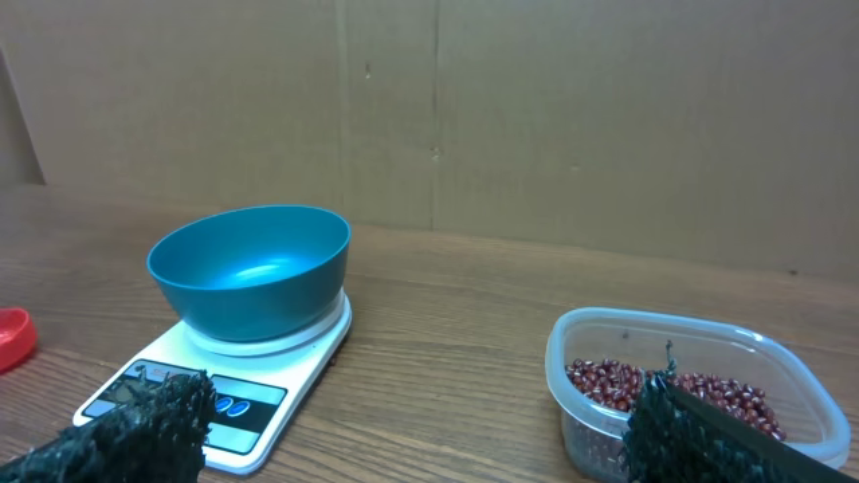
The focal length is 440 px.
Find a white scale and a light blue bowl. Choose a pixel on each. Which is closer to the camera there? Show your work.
White scale: pixel (263, 373), depth ≈ 34.2 cm
Light blue bowl: pixel (248, 267), depth ≈ 44.7 cm
Compare the depths: 34.2 < 44.7
Closer to the camera: white scale
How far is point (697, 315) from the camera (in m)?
0.457
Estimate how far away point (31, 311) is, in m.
0.459
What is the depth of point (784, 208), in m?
0.522
